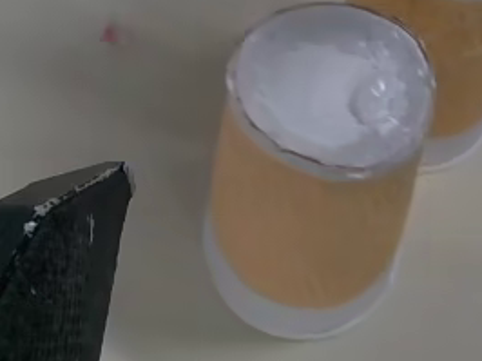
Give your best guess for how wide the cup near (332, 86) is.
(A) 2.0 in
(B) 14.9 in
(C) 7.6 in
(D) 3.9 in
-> (A)
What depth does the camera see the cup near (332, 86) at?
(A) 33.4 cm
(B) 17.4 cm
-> (B)
